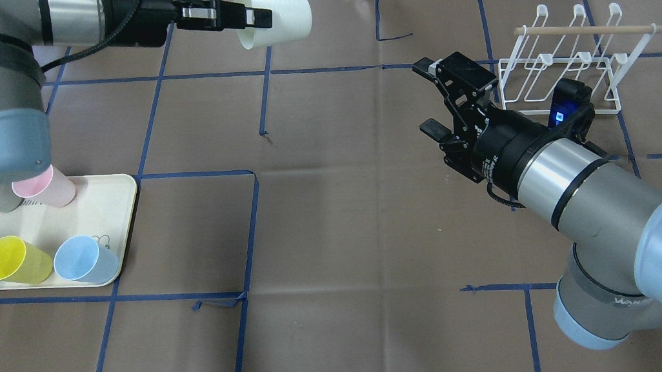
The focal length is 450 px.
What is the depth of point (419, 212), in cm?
84.1
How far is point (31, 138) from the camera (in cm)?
37.2
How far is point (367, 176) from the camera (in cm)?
87.7
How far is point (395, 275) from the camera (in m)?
0.796
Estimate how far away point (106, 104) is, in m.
0.985
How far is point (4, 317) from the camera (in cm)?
80.3
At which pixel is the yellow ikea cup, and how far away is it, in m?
(9, 258), 0.802 m
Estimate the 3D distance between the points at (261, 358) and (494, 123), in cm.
56.3
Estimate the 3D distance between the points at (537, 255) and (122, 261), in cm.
75.0
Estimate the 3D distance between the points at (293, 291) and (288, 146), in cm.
29.0
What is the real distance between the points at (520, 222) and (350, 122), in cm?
38.7
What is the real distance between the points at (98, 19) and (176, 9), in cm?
7.1
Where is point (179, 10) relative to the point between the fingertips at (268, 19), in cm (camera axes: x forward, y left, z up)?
-9.9, 6.8, -2.5
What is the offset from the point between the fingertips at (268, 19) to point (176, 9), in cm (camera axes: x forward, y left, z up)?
-10.0, 7.0, -2.5
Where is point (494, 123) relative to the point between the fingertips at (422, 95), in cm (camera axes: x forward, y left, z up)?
-10.5, -5.8, -4.5
